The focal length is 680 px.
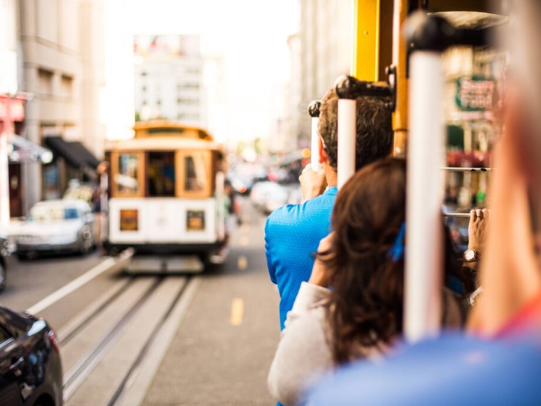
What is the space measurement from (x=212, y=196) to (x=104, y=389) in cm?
858

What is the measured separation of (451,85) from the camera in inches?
1151

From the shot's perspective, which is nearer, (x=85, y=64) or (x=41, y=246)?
(x=41, y=246)

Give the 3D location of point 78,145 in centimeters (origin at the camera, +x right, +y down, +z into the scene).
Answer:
(-1111, -329, 3949)

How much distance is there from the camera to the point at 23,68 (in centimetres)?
2944

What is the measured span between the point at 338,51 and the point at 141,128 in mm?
46845

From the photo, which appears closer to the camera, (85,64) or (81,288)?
(81,288)

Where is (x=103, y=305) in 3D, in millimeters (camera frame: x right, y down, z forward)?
(-3000, 1830, 12249)

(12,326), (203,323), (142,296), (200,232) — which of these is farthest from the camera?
(200,232)

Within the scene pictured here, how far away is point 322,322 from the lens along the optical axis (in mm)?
1679

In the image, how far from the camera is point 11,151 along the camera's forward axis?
27.4 meters

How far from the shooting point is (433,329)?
4.09 feet

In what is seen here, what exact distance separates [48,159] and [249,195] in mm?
28252

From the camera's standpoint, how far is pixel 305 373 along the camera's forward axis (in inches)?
65.9

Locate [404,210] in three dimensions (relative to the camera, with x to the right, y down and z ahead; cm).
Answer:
(30, 2, 152)

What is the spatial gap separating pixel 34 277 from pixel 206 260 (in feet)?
13.2

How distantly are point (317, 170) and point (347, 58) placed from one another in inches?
2020

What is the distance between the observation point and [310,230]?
2.45 m

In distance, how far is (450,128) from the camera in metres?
20.8

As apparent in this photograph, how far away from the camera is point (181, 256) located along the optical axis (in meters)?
15.7

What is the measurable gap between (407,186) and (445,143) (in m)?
0.15

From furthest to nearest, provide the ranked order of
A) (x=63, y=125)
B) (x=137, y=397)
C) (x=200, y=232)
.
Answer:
(x=63, y=125)
(x=200, y=232)
(x=137, y=397)

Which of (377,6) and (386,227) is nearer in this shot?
(386,227)
